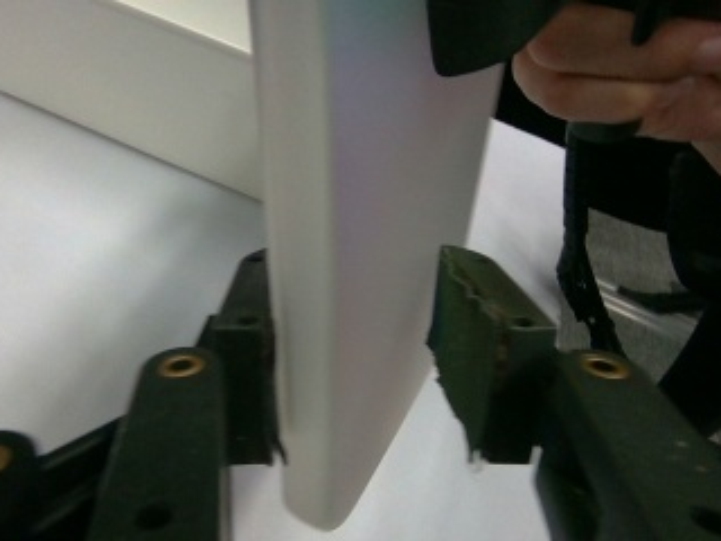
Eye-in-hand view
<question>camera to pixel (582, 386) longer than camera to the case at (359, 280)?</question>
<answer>No.</answer>
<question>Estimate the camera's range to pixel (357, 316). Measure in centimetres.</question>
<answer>9.9 cm.</answer>
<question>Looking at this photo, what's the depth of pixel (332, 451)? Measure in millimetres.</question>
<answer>115 mm.</answer>
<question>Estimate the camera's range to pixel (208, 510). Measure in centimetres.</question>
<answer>4.8 cm.</answer>
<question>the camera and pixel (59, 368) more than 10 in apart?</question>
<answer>No.</answer>
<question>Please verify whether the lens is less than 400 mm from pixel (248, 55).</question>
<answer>Yes.</answer>
